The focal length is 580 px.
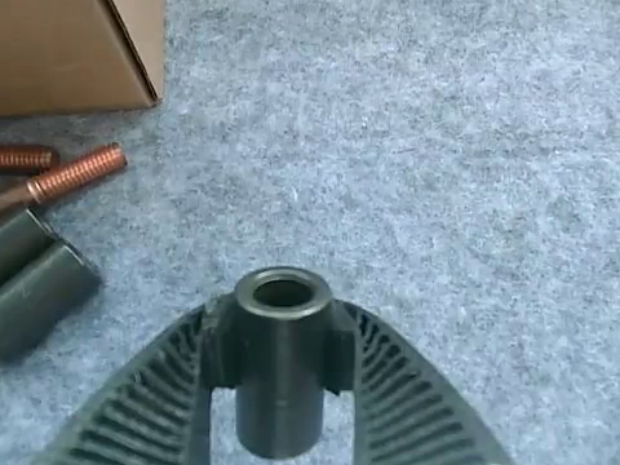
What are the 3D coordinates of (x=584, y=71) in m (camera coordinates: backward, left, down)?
(-0.201, -0.098, -0.058)

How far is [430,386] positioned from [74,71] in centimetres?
14.4

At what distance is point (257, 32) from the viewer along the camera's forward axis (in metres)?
0.214

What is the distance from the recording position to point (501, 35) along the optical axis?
20.8 cm

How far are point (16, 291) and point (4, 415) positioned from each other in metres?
0.037

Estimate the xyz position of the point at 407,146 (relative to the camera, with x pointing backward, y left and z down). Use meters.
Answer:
(-0.197, -0.033, -0.029)

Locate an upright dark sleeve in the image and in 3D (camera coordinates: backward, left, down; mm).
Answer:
[279,342], at (-110, 6, 20)

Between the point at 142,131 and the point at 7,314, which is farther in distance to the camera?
the point at 142,131

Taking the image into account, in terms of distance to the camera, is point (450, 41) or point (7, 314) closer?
point (7, 314)

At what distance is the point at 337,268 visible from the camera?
0.185 m

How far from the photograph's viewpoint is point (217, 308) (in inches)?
4.64

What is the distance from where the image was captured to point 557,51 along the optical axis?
204 mm

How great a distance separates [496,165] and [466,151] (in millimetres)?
11

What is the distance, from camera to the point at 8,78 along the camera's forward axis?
181mm

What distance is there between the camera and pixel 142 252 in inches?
7.57

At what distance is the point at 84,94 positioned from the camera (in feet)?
0.638

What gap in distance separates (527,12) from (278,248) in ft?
0.423
